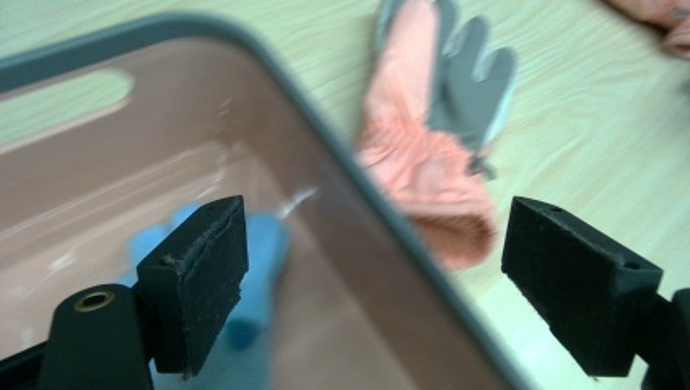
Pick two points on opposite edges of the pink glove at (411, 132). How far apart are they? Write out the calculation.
Physical size ≈ 14.1 cm
Edge pixels: (387, 45), (450, 267)
Size in the image = sqrt((450 - 387)^2 + (267 - 45)^2) = 231 px
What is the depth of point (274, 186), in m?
0.220
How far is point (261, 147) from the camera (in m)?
0.212
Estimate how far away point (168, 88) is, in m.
0.172
